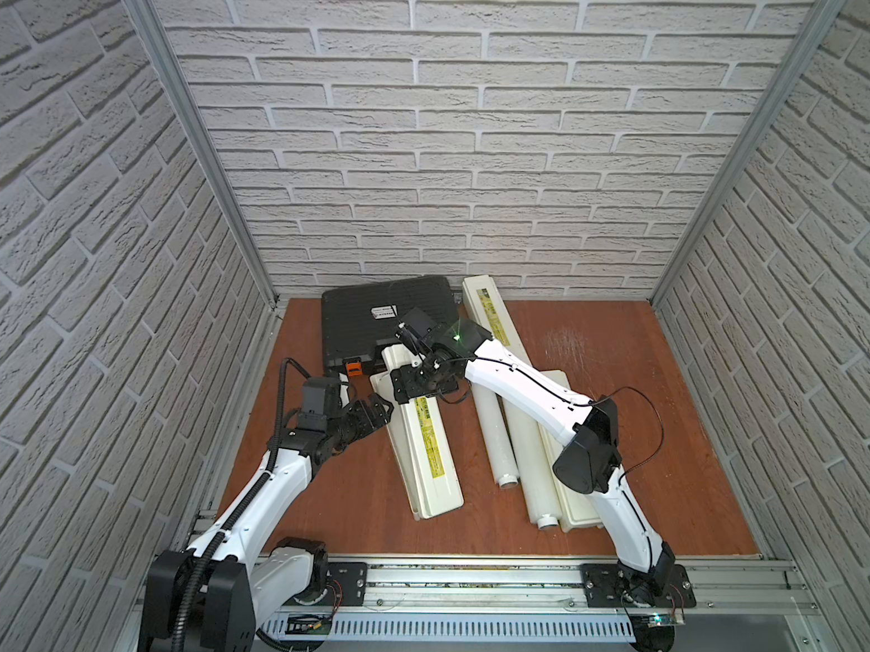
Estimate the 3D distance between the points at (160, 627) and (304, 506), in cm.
46.2
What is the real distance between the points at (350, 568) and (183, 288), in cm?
66.3
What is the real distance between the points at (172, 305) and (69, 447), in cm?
31.9
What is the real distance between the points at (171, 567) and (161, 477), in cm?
48.1
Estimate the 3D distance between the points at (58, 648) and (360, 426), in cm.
52.3
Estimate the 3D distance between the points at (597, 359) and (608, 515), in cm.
55.7
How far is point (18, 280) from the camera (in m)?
0.514
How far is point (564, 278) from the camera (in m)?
1.220
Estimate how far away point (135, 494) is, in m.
0.728
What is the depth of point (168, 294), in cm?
80.2
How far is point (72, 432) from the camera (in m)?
0.597
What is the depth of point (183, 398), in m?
0.851
